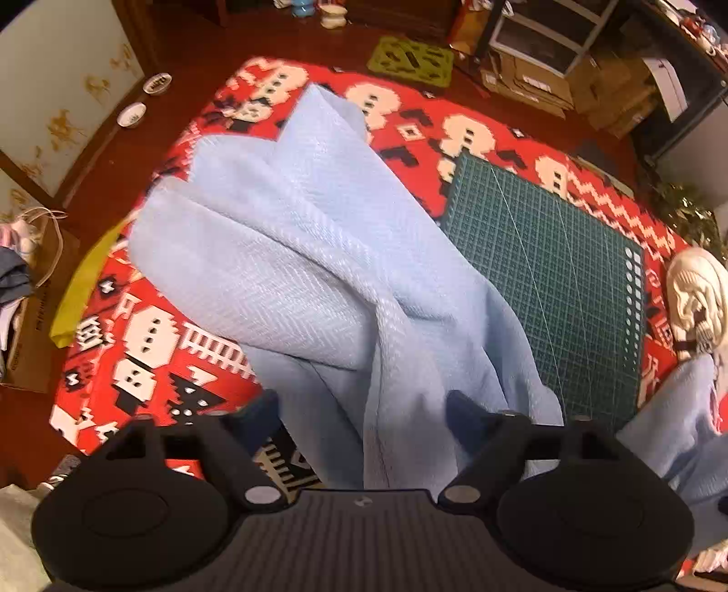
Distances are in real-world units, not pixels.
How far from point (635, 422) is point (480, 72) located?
1432 millimetres

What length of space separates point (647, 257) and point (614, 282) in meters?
0.106

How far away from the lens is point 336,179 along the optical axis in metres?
0.266

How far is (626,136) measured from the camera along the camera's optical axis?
3.785 feet

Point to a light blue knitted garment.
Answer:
(291, 255)

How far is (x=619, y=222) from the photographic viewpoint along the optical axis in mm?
370

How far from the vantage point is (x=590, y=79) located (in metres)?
0.988

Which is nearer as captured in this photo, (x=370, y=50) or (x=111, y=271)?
(x=111, y=271)

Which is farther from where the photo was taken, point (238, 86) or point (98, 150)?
point (98, 150)

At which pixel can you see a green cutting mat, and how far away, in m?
(546, 283), 0.329 m

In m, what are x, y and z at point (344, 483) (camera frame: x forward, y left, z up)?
(0.248, 0.016, -0.132)

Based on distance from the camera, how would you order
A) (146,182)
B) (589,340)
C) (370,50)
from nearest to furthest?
(589,340) → (146,182) → (370,50)

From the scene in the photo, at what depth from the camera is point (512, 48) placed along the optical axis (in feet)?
3.817

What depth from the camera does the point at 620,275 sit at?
345 mm

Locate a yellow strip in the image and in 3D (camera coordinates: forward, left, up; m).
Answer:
(82, 292), at (0.610, 0.685, 0.062)

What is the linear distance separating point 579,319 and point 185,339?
40.6 cm

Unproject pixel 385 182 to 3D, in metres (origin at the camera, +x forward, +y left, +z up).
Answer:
(0.277, -0.017, 0.116)

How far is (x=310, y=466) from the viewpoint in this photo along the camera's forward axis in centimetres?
26.6

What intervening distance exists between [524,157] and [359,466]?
0.406m

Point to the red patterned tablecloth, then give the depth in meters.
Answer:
(150, 337), 0.275 meters

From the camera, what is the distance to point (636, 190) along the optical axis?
1.058 meters
